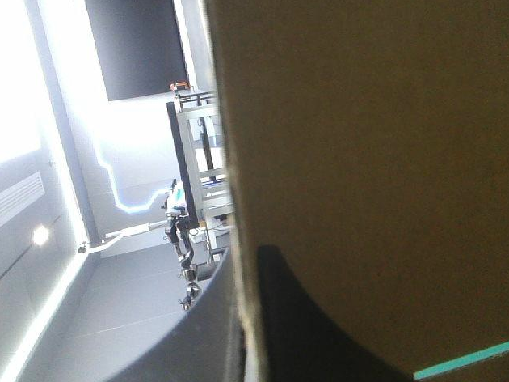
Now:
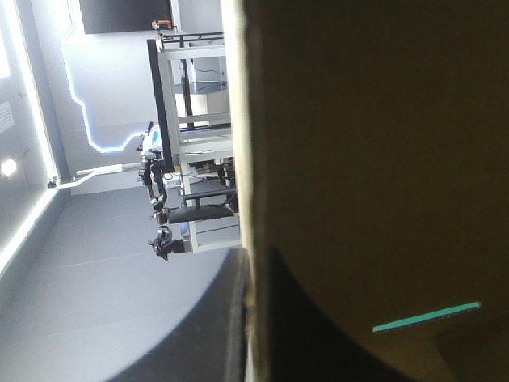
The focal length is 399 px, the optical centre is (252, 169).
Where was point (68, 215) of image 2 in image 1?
[98, 279]
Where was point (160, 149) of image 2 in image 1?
[184, 205]
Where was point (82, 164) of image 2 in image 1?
[110, 227]
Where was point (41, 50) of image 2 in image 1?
[68, 121]
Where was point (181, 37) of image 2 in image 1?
[198, 96]
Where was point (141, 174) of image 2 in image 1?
[167, 232]
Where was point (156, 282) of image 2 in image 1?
hidden
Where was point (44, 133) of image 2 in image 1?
[73, 199]
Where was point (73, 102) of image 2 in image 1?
[99, 166]
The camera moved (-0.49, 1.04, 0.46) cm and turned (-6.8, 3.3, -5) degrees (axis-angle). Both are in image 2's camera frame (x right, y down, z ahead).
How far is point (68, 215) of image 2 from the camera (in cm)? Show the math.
In image 1: (98, 279)
Lens distortion: small
Corrected for the turn = (98, 279) rotated by (6.8, -3.3, 5) degrees = (68, 217)
Shift in y = 217 − 215 = 2 px, too small to triangulate
Depth by eye ≈ 422.9 cm
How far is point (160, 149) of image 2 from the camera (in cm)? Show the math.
In image 1: (184, 205)
Lens distortion: small
Corrected for the turn = (184, 205) rotated by (6.8, -3.3, 5) degrees = (159, 151)
Shift in y = 151 − 149 = 2 px, too small to triangulate
Depth by eye ≈ 230.6 cm
